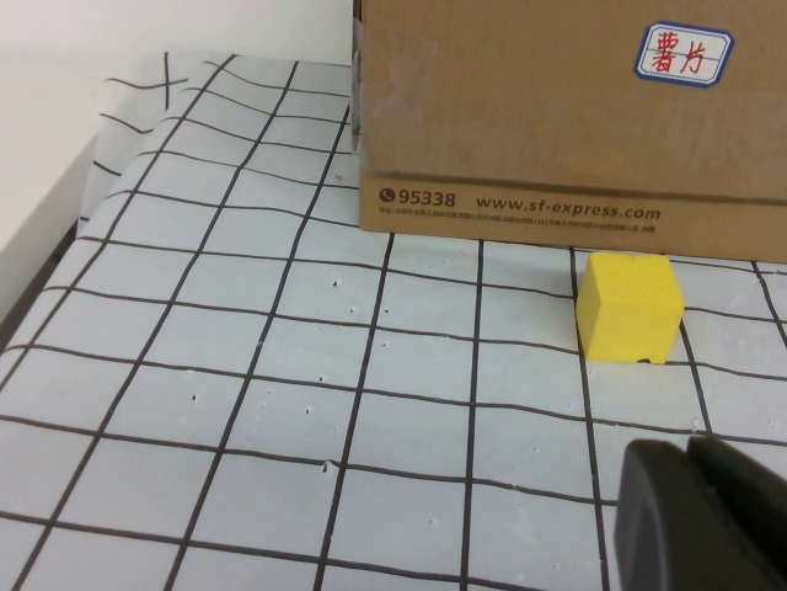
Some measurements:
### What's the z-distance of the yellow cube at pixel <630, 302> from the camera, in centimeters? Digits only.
31.1

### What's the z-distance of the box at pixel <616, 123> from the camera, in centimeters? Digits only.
34.6

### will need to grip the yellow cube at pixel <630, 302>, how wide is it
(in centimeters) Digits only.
4.7

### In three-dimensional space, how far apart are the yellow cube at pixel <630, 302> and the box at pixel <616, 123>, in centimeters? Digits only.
9.0

